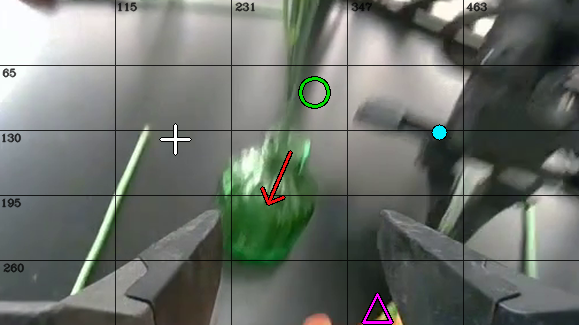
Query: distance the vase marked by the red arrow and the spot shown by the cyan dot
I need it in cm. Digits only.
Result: 14.3
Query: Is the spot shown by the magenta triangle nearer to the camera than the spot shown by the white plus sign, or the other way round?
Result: spot shown by the magenta triangle
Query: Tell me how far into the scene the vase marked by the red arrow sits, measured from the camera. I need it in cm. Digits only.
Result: 21.7
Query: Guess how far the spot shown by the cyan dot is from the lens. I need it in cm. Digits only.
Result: 27.7
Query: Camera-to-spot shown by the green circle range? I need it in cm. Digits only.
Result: 40.4
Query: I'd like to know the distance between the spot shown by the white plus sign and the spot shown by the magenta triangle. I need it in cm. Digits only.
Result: 19.6
